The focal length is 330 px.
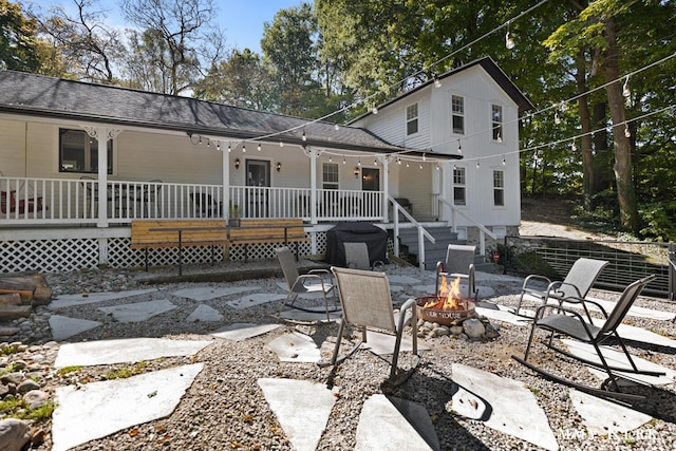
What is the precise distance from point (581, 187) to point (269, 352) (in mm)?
26778

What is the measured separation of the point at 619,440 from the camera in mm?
2172

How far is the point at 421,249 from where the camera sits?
9.66 metres

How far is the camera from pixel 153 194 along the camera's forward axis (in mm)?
9383

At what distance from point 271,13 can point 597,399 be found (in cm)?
3375

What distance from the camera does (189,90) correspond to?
21.7 meters

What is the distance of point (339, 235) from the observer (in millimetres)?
8875

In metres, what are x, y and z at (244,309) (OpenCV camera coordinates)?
(-1.38, 1.24, 4.93)

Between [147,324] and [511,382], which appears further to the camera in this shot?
[147,324]

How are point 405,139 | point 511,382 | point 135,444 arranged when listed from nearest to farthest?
point 135,444
point 511,382
point 405,139

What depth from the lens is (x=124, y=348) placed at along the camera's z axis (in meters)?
3.34

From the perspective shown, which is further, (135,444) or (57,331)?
(57,331)

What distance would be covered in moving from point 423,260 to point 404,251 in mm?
721

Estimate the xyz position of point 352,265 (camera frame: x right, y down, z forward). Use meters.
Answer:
(0.28, 0.80, 6.66)

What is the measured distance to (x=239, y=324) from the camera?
13.9 feet

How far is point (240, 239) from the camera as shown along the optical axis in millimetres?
8078

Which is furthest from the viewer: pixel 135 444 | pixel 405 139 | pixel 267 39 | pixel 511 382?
pixel 267 39

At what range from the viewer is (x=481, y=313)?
5.04 metres

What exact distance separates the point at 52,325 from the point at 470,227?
1286 cm

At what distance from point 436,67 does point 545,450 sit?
19.7m

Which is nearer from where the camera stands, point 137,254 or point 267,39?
point 137,254

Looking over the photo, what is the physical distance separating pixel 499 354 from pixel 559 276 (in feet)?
34.5

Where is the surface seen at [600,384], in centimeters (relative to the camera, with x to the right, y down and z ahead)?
(229, 139, 292)
